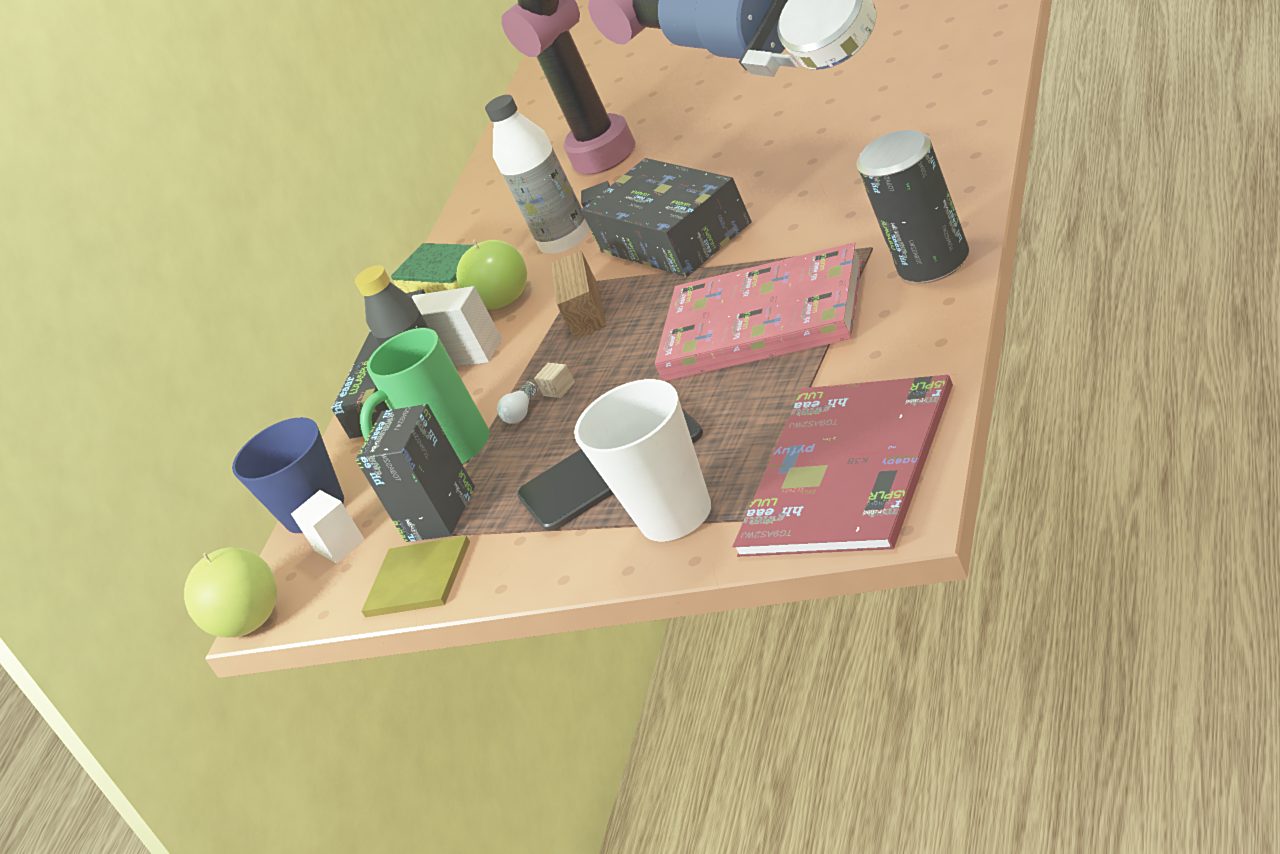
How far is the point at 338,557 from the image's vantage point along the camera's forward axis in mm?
1774

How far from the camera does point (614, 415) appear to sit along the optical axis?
1614mm

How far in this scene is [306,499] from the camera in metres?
1.808

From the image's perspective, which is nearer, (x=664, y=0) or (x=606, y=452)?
(x=606, y=452)

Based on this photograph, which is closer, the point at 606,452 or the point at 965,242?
the point at 606,452

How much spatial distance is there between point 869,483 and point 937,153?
0.495m

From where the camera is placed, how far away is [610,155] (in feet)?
7.077

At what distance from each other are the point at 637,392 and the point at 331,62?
3.273ft

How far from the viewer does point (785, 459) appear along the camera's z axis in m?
1.617

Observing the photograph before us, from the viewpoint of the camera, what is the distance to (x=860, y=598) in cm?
293.8

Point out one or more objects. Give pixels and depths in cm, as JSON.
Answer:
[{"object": "bottle", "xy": [535, 178], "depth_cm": 201.7}]

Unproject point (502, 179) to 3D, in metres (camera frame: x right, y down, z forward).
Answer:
(-0.154, -0.278, 2.254)

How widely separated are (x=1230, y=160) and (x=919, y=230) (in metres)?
1.916

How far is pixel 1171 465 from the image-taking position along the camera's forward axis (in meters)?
2.900

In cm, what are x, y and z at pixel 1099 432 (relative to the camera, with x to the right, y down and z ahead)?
(69.1, 0.8, 302.0)

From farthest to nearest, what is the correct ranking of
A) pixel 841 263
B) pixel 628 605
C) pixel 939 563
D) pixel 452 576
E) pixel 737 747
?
pixel 737 747 → pixel 841 263 → pixel 452 576 → pixel 628 605 → pixel 939 563

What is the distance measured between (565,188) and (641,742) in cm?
109.1

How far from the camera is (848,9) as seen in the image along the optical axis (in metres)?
1.751
